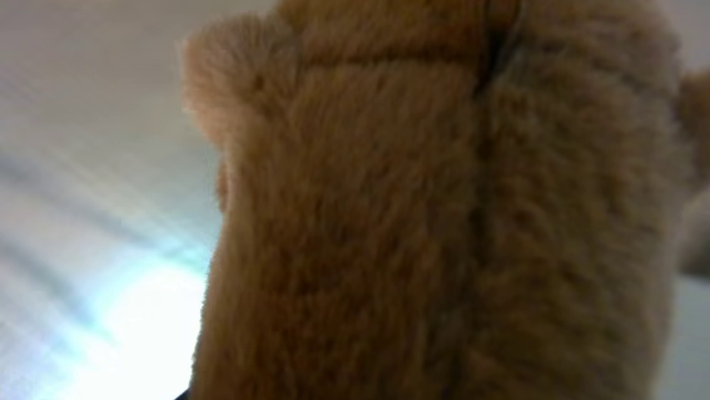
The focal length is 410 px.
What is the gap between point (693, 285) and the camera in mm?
339

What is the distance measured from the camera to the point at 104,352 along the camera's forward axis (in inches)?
9.82

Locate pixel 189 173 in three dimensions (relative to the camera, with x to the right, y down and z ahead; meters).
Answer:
(-0.103, -0.016, 0.256)

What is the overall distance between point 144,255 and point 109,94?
0.325 ft

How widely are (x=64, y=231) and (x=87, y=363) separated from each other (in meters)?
0.081

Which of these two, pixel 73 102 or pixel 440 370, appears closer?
pixel 440 370

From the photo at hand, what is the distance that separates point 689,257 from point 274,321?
409mm

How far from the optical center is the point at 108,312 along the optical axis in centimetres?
24.9

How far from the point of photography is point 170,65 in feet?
0.826

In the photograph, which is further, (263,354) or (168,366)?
(168,366)

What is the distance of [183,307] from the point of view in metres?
0.258

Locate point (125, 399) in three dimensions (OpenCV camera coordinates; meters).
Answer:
(-0.141, 0.123, 0.253)

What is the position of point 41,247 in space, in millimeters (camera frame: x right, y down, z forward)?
(-184, 28, 241)

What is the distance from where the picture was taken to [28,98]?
23.7 cm

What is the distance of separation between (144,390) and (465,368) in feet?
0.865

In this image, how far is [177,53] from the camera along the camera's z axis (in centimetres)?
25.2

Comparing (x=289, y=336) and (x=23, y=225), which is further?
(x=23, y=225)

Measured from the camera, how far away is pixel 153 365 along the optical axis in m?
0.255

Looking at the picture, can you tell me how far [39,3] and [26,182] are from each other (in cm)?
10.4

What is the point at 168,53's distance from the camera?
0.251m

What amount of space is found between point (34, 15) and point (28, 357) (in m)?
0.199
